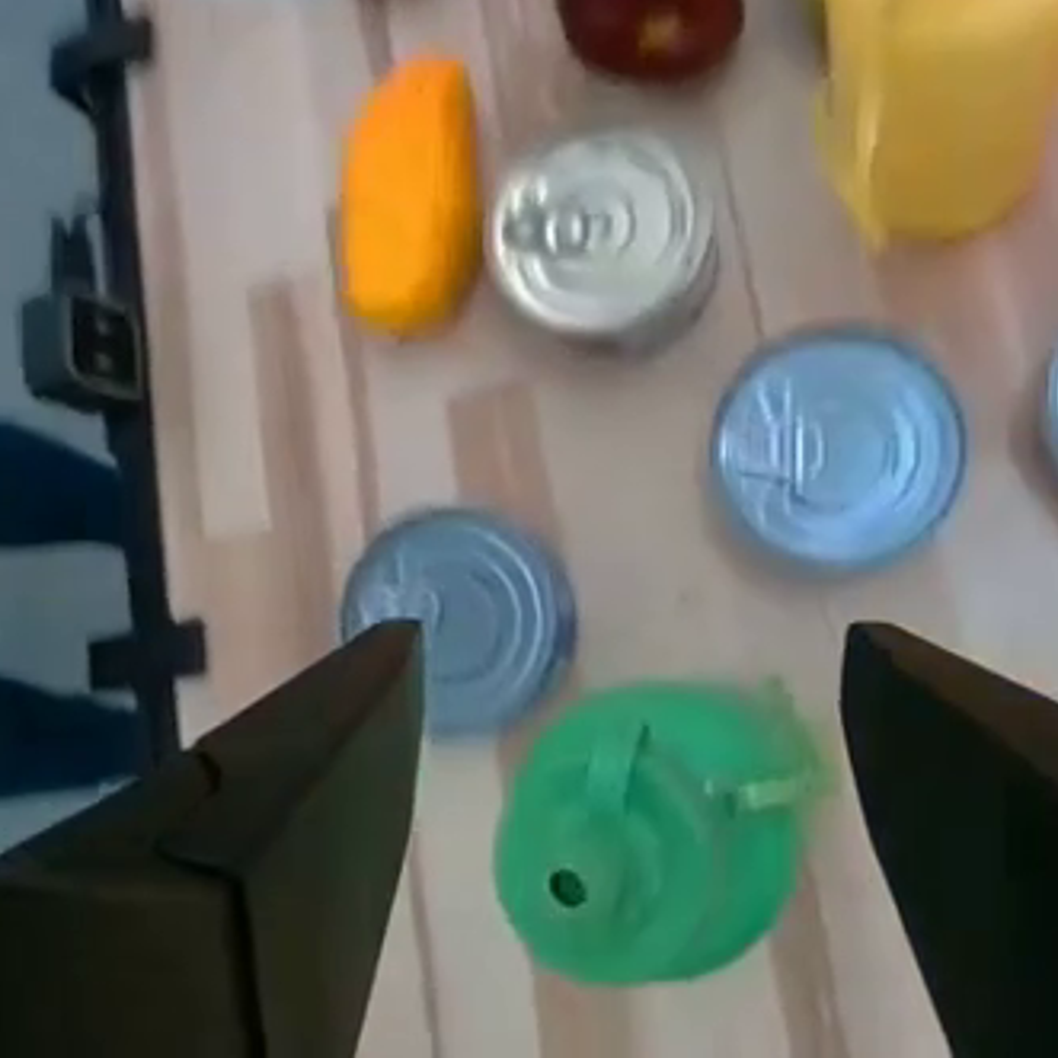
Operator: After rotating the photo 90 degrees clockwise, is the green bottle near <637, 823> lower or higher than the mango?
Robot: lower
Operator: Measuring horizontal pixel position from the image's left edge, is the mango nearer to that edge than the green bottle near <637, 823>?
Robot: yes
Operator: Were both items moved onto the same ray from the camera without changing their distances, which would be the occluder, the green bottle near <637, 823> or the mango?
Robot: the green bottle
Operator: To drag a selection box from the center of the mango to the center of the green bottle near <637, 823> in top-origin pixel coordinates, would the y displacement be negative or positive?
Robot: positive
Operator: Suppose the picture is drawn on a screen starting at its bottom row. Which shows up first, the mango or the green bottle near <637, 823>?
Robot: the green bottle
